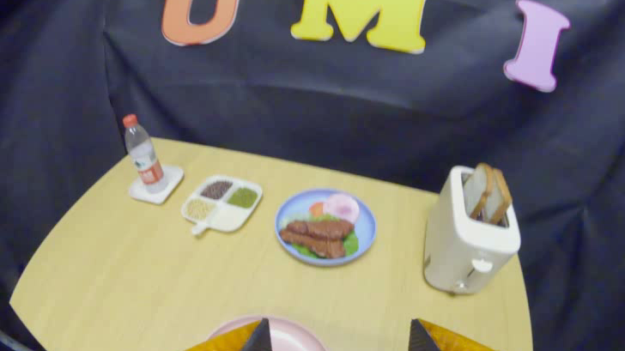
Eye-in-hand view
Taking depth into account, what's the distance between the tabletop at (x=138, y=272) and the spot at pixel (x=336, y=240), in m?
0.402 m
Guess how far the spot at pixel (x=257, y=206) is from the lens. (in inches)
23.8 in
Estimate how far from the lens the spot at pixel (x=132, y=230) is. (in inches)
20.4 in
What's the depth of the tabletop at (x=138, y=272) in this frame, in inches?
16.9 in
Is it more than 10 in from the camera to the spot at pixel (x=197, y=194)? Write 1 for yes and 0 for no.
1
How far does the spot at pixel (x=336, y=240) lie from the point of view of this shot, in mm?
492 mm
